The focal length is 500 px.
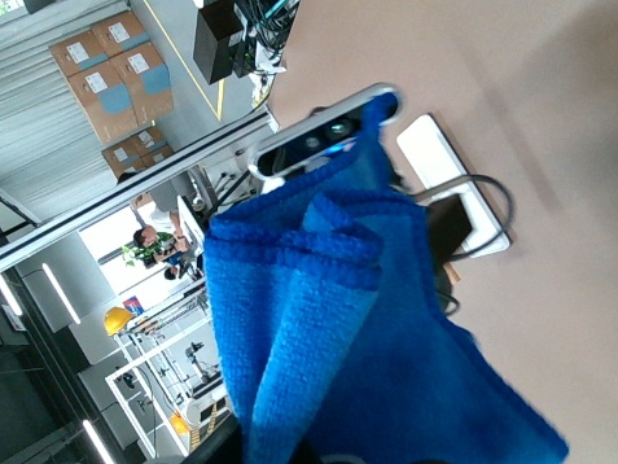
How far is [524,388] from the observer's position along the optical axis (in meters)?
0.902

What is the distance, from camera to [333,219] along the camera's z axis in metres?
0.134

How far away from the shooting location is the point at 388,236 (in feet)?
0.551

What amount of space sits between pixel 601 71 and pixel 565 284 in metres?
0.301

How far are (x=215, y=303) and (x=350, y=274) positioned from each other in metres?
0.042

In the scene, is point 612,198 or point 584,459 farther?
point 584,459

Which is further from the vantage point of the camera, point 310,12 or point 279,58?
point 279,58

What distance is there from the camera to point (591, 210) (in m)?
0.589

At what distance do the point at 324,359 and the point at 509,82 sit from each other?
0.565 metres

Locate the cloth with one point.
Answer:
[355, 340]

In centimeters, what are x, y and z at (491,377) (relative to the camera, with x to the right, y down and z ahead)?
(6.3, 5.0, 17.2)

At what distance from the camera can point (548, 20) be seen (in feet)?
1.697

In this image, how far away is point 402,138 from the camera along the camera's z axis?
82.0cm

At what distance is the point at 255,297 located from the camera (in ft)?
0.444

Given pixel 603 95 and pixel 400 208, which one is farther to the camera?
pixel 603 95

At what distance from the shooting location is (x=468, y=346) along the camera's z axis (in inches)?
6.78

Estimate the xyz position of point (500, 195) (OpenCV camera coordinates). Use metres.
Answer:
(0.266, -0.051, 0.706)

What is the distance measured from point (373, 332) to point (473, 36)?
547mm
